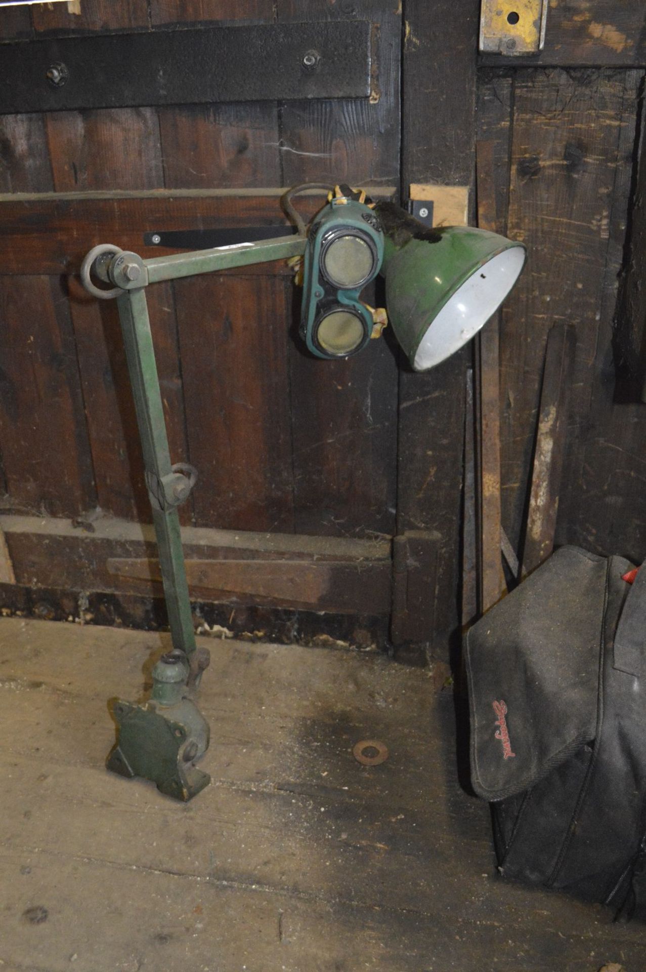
longest dimension the teal goggles frame
I need it in cm.
16.7 cm.
The length of the black metal bar located at <212, 237> is what, in cm?
18.9 cm.
Nearer to camera: the green lamp shade, or the black metal bar located at <212, 237>?
The green lamp shade.
Find the distance between the green angle poise lamp and the camera. I need it in cm.
120.0 cm.
